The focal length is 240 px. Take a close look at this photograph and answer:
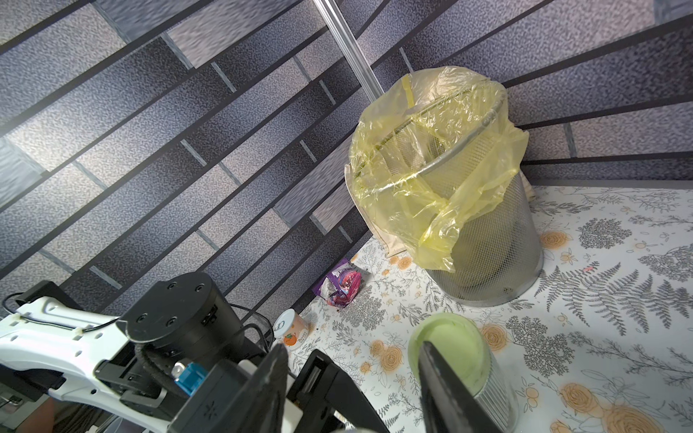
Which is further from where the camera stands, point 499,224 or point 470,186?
point 499,224

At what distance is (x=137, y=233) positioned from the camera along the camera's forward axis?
56.7cm

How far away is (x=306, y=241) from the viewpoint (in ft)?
2.453

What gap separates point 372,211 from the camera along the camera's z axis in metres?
0.338

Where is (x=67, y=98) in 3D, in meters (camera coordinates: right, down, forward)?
(-0.565, -0.223, 0.485)

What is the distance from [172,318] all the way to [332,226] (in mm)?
614

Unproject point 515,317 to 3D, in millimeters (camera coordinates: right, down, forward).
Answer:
(252, 140, 368)

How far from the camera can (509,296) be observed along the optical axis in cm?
38.3

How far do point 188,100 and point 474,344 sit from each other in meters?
0.710

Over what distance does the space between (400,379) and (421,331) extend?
0.580 feet

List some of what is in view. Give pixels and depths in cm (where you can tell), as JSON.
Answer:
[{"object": "yellow bag", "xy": [431, 150]}, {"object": "mesh bin", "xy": [498, 243]}, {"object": "lidded jar", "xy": [465, 349], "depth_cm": 24.7}]

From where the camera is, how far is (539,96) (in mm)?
457

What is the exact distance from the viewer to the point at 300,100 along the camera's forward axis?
26.82 inches

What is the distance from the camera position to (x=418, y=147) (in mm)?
467

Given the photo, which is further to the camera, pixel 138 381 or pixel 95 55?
pixel 95 55

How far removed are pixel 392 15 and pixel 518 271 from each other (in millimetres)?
575

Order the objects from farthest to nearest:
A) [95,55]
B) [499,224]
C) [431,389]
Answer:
1. [95,55]
2. [499,224]
3. [431,389]

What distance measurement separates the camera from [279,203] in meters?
0.697
